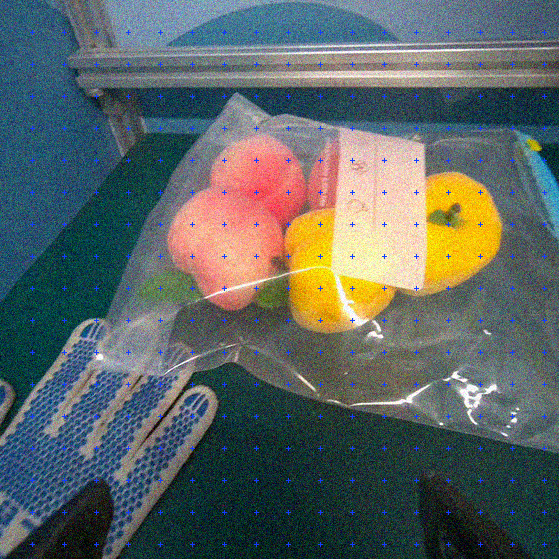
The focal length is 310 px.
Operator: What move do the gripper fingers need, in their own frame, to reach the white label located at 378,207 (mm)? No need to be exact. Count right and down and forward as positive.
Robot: [60, -55, 104]
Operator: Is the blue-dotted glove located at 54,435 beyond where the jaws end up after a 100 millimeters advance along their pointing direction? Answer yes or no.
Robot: no
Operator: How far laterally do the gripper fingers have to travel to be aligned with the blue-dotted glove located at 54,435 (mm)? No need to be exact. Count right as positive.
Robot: -124
